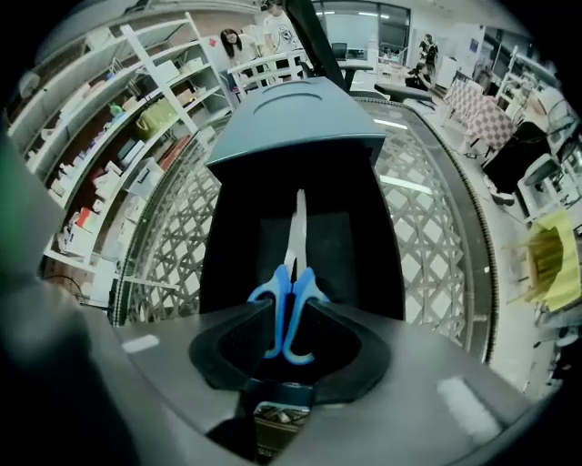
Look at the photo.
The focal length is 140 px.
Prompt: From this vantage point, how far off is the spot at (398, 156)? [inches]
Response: 6.6 inches.

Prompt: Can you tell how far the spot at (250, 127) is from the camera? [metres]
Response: 0.114 metres.

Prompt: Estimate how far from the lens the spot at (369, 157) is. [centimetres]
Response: 9.9 centimetres.

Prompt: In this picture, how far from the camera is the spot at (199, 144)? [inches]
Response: 11.8 inches.

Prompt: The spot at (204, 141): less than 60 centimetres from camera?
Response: Yes.

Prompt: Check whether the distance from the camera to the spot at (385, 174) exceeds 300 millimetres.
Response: No.

